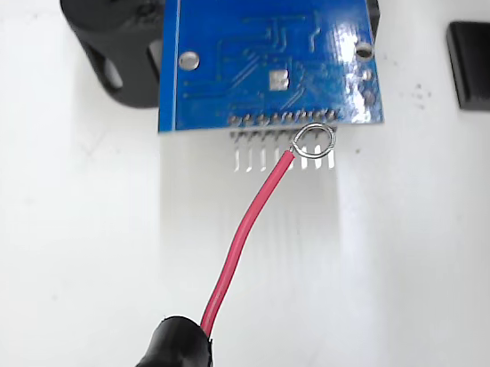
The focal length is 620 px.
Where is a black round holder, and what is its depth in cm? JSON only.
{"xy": [116, 42], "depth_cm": 26.3}
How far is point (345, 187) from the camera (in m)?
0.304
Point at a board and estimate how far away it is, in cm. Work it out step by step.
Location: (262, 51)
Endpoints: (164, 59), (374, 59)
Apparent span = 374 − 164 = 210 px
Real span ≈ 8.6 cm
Depth = focal length × real span ÷ apparent span = 620 × 8.6 ÷ 210 = 25.4 cm
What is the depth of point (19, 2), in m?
0.363
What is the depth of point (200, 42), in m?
0.244
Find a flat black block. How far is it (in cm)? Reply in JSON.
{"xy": [485, 65], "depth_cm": 31.0}
